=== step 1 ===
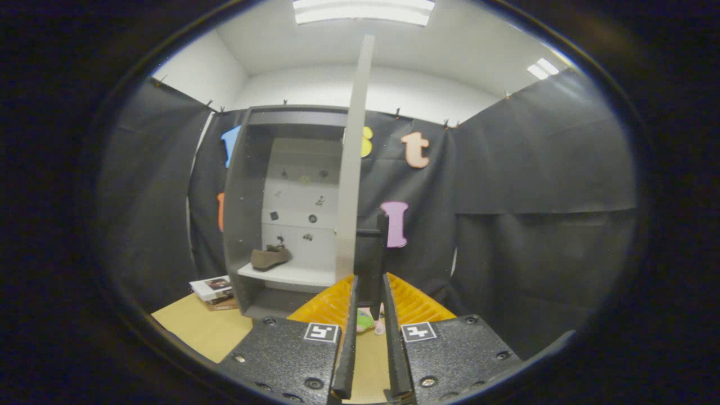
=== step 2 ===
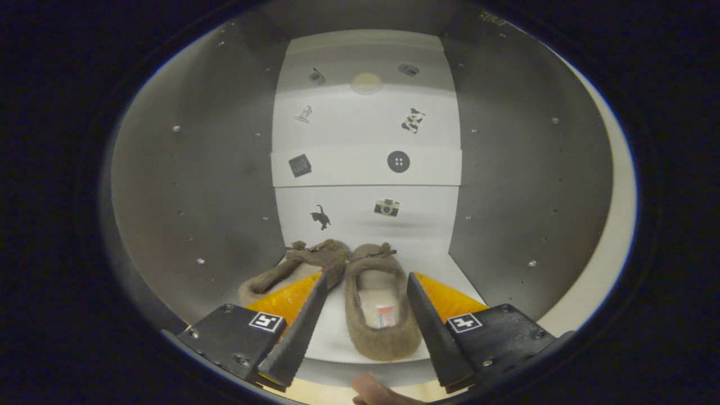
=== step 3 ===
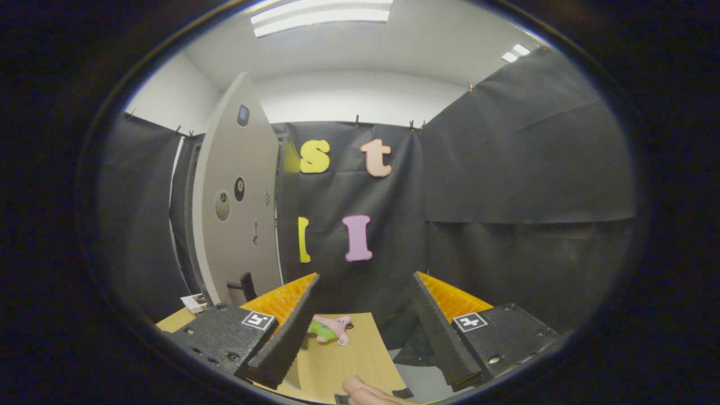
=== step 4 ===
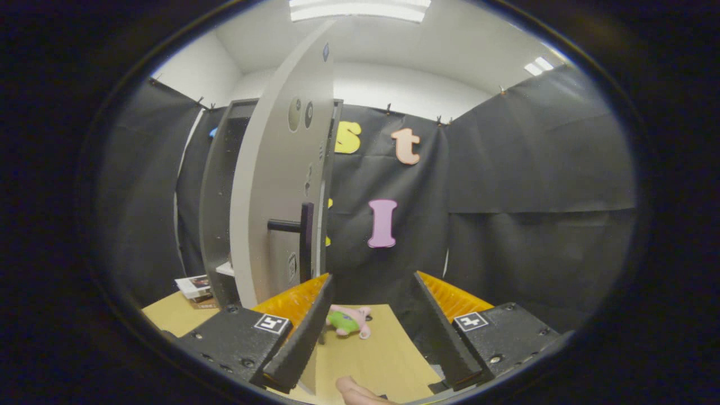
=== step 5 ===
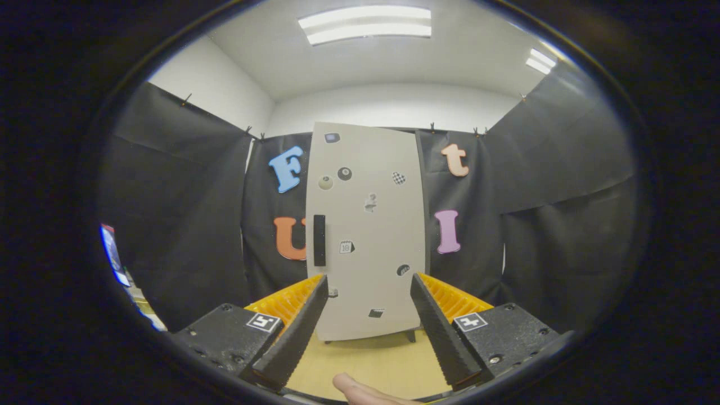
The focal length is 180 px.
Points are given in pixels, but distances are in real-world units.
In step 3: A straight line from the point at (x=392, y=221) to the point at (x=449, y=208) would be 37.8cm long.
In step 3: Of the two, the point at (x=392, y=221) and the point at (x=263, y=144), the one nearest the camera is the point at (x=263, y=144).
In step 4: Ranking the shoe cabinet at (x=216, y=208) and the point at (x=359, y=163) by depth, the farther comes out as the point at (x=359, y=163).
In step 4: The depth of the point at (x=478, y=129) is 78.0cm.
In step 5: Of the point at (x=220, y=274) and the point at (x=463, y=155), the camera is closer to the point at (x=220, y=274).
